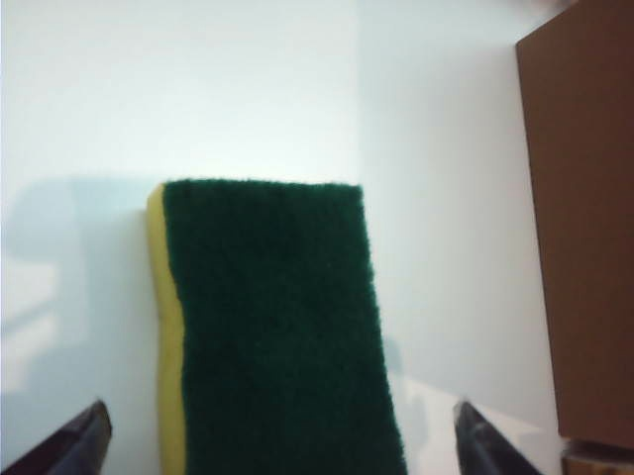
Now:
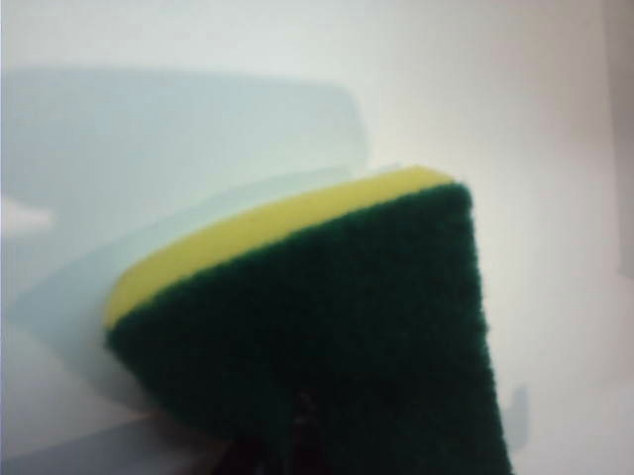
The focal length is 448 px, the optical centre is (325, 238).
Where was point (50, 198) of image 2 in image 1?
out of view
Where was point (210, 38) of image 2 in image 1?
out of view
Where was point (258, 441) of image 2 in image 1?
on the gripper
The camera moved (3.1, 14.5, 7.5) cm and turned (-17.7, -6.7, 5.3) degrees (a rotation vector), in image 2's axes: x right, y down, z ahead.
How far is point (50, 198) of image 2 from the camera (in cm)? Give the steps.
Match in image 1: out of view, so can't triangulate
Depth ≈ 8.5 cm
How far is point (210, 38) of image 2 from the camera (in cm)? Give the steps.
Match in image 1: out of view, so can't triangulate
Depth ≈ 9.7 cm
